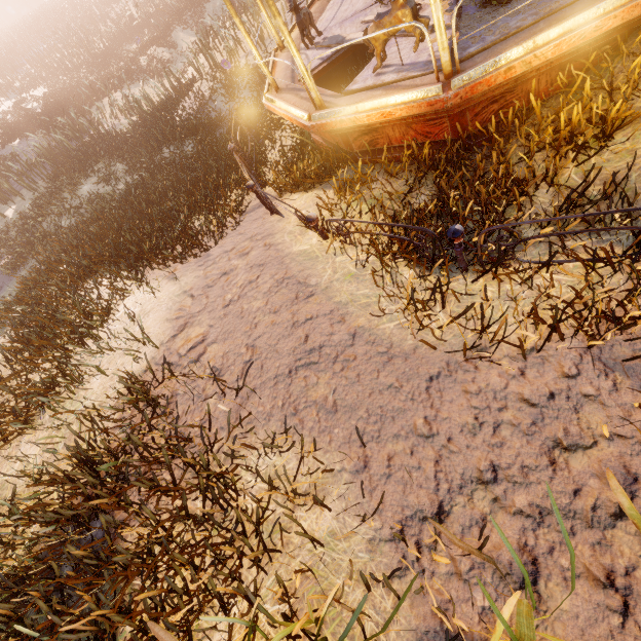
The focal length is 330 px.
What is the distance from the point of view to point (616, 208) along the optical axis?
3.27 meters

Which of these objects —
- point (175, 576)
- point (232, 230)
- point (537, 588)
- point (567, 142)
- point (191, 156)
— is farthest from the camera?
point (191, 156)

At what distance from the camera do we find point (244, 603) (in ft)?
8.01

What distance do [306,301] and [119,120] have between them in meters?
17.0

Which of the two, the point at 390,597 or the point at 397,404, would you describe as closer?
the point at 390,597

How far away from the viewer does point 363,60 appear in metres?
8.66

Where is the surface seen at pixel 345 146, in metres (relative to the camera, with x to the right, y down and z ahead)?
(0.43, -2.99, 5.64)

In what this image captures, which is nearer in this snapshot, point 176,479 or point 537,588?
point 537,588

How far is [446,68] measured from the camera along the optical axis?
3.69 m

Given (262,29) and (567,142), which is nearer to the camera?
(567,142)

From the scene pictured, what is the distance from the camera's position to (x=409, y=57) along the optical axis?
4647mm

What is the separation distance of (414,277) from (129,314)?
4.50 metres

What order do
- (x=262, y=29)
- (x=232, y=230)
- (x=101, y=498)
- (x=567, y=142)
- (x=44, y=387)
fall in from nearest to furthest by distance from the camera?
(x=101, y=498), (x=567, y=142), (x=44, y=387), (x=232, y=230), (x=262, y=29)

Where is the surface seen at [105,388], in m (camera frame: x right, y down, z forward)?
(-2.92, 0.93, 4.48)

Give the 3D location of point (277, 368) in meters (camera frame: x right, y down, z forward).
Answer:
(-0.46, 0.51, 3.52)

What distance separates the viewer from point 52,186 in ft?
41.3

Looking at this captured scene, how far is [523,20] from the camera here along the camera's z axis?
12.3 feet

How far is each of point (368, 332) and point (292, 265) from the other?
166cm

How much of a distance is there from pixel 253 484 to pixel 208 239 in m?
4.82

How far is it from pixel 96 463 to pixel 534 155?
6.16m

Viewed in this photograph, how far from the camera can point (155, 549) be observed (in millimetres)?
2920

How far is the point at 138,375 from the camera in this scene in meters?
4.40

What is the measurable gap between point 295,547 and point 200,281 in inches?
162
